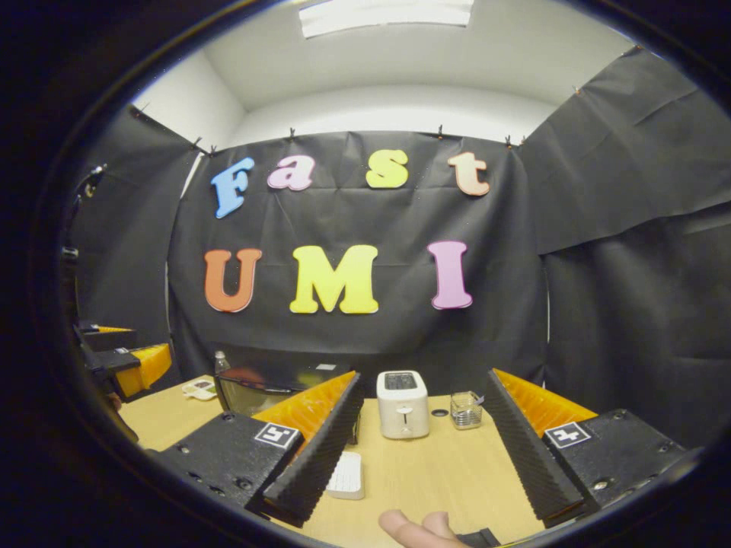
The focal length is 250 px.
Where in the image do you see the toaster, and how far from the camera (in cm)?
(402, 403), 52.4 cm

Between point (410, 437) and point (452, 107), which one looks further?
point (452, 107)

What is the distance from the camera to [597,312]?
20.97 inches

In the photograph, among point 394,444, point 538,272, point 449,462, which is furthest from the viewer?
point 538,272

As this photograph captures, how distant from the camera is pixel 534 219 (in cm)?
89.9

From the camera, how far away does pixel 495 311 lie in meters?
0.91

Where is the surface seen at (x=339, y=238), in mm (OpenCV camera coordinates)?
(-112, -169, 1029)

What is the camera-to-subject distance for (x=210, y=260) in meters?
1.03

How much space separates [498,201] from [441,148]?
0.43 meters

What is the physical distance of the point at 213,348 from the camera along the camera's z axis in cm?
86.5

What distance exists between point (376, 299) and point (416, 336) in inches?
8.97

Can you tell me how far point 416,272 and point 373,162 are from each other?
63.1cm

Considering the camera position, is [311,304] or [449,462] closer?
[449,462]

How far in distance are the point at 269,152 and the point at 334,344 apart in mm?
1140

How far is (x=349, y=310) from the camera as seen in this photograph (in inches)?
38.08

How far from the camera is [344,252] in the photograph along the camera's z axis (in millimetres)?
1015

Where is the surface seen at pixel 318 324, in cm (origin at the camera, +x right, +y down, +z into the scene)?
(-19.6, 22.9, 96.3)

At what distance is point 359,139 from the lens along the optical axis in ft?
3.56
